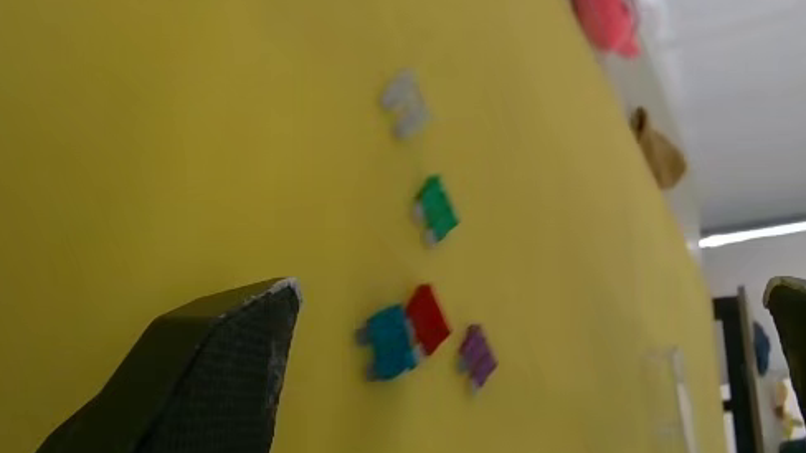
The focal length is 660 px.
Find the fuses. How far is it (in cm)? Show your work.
Position in the image: (425, 324)
Opposite edges: (415, 292), (438, 345)
Span in pixels = √((438 - 415)² + (345 - 292)²) = 58 px
Physical span ≈ 1.8 cm
Distance = focal length · physical span / span in pixels = 660 · 1.8 / 58 = 20.5 cm
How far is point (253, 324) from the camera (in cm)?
7.9
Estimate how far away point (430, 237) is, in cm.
21.0
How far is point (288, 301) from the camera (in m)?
0.094
